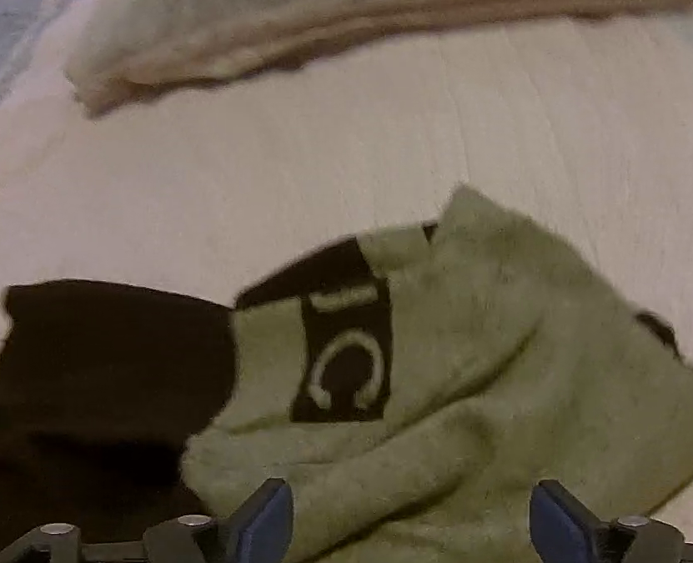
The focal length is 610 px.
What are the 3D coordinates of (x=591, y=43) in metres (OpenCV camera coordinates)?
(0.184, -0.188, 0.434)

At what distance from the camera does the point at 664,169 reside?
0.33 meters

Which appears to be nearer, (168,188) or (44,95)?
(168,188)

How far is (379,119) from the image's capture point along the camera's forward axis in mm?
419

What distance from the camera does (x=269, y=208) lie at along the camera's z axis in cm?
38.2

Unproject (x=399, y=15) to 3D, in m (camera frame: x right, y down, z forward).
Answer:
(0.041, -0.226, 0.498)

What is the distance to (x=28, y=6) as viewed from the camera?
77.4 centimetres

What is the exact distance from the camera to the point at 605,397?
0.22 meters

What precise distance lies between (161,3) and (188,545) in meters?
0.53

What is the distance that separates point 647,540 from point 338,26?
19.58 inches

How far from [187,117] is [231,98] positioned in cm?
3.8

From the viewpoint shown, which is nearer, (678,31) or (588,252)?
(588,252)

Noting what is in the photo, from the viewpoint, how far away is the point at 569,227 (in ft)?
1.03

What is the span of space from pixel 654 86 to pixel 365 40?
240 millimetres

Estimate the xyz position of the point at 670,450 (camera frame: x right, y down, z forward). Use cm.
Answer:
(12.3, 6.3, 20.9)

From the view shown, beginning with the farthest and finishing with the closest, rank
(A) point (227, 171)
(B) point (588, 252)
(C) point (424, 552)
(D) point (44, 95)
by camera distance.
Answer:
1. (D) point (44, 95)
2. (A) point (227, 171)
3. (B) point (588, 252)
4. (C) point (424, 552)

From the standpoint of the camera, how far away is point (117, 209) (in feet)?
1.39

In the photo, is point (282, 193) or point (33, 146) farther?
point (33, 146)

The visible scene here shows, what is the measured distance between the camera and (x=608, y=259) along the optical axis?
293mm

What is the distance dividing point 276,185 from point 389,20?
0.680 feet

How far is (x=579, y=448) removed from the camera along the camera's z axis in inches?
8.49

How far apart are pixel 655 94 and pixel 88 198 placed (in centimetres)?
41.1

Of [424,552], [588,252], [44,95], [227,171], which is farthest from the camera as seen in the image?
[44,95]
